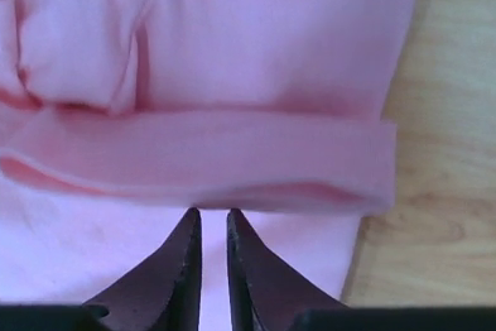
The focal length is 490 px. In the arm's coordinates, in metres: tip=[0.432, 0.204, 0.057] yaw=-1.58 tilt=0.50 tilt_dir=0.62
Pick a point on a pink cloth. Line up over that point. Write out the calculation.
Pink cloth: pixel (99, 43)
Spot straight below the gripper: (247, 165)
Offset right in the picture ≈ -0.041 m
Offset up in the picture ≈ 0.048 m
Picture right, in the arm's axes = (cos(yaw), sin(yaw)) = (cos(-1.58), sin(-1.58)) = (-0.009, -1.000)
Picture up, in the arm's axes = (-sin(yaw), cos(yaw)) = (1.000, -0.009)
Move = offset right · picture right + offset up · picture up = -0.041 · (-0.009, -1.000) + 0.048 · (1.000, -0.009) = (0.048, 0.041) m
Target = tip + move = (0.432, 0.204) + (0.048, 0.041) = (0.480, 0.245) m
Length of the move = √(0.048² + 0.041²) = 0.063 m
Lined up before moving (within 0.02 m)? 0.063 ≥ 0.02, so no
